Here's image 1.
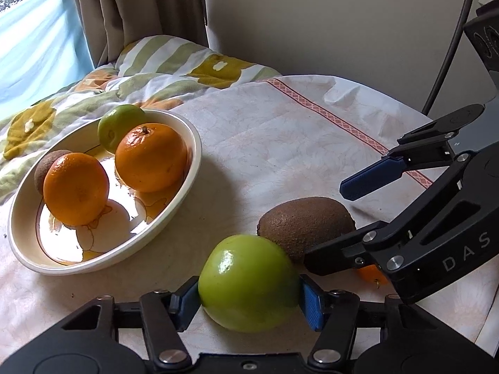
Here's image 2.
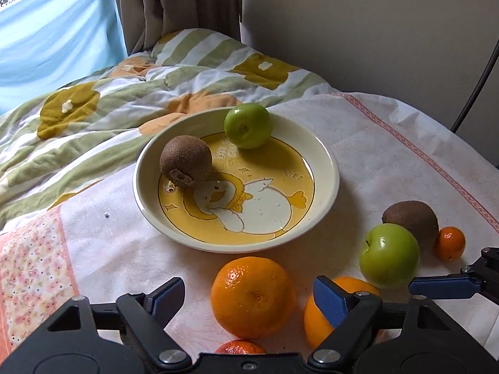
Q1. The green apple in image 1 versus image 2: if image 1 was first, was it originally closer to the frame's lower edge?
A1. Yes.

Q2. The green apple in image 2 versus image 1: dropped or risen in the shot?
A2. Risen.

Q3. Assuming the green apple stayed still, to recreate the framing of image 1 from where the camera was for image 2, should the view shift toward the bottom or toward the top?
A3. Toward the top.

